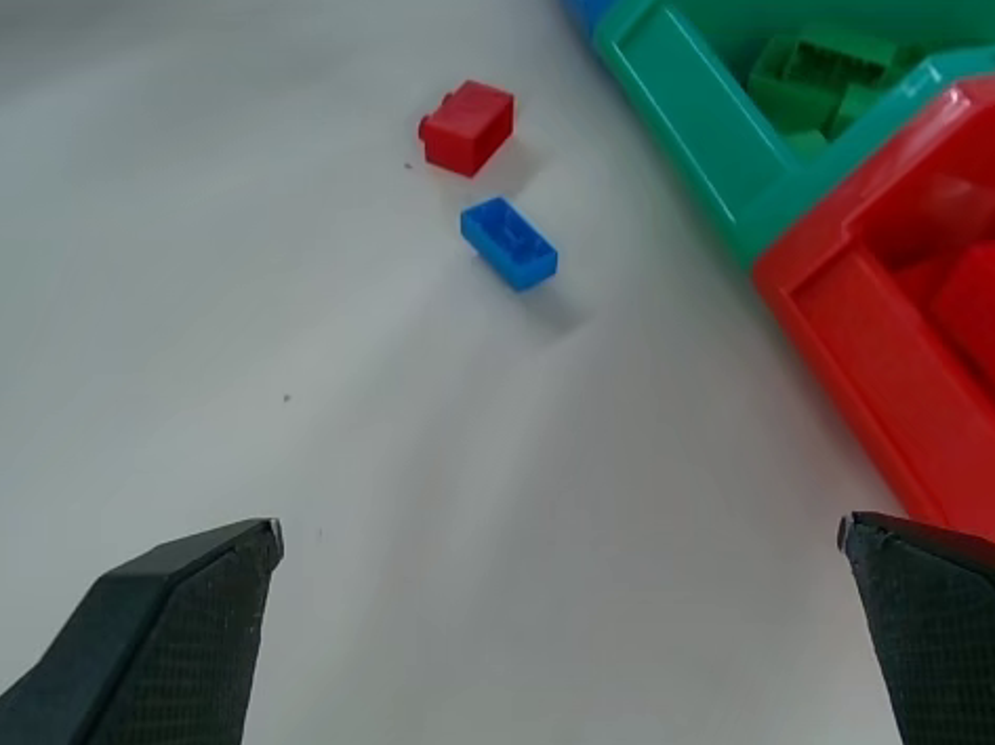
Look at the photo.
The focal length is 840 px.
Input: the red block at pixel column 470, row 127, width
Answer in inches.
Output: 0.9 in
Input: the small blue block at pixel column 493, row 228 how wide
Answer in inches.
Output: 0.7 in
Input: Can u tell how long the red block at pixel column 470, row 127 is
Answer in inches.
Output: 1.3 in
Input: Need depth of the small blue block at pixel column 493, row 228 from the camera. Answer in inches.
Output: 9.9 in
Input: Tell me how long the small blue block at pixel column 493, row 228 is, end to end. Answer in inches.
Output: 1.2 in
